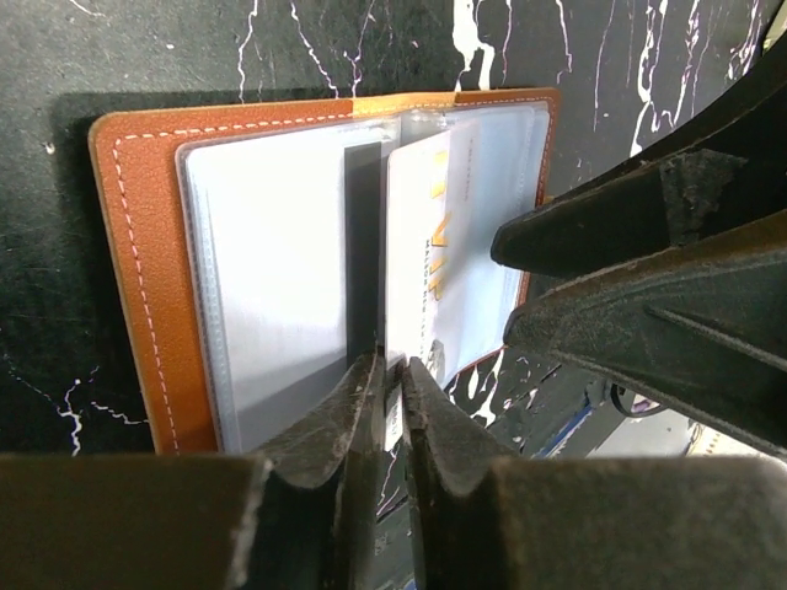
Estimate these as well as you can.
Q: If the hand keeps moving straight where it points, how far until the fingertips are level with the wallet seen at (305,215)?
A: Estimated 1 centimeter.
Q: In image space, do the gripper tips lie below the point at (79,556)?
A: No.
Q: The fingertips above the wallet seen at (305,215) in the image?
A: No.
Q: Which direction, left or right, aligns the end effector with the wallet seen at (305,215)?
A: Left, I think.
